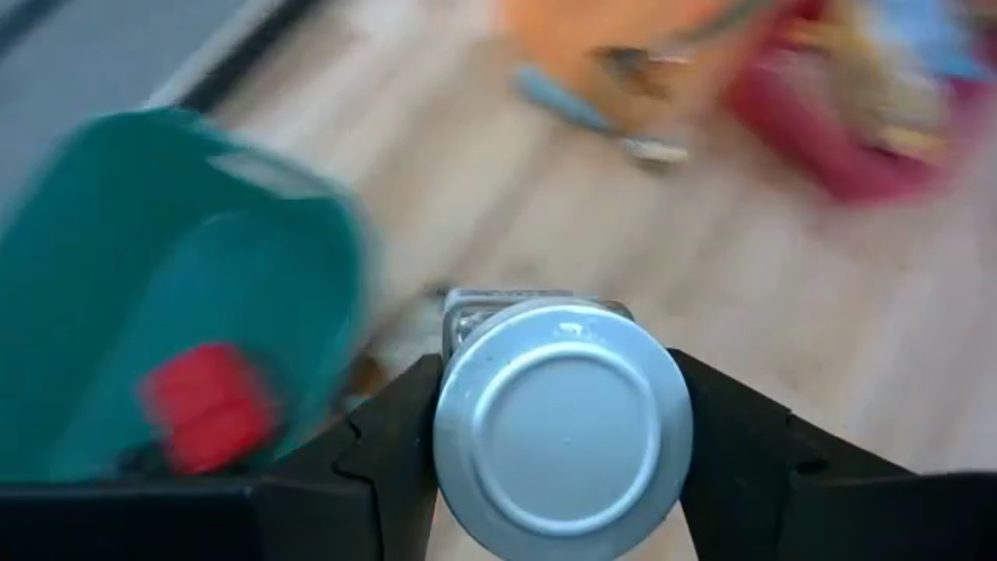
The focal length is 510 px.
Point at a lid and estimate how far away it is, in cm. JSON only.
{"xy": [563, 430], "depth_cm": 8.1}
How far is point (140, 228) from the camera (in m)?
0.34
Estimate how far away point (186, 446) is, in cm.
28.2
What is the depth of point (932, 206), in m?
0.46
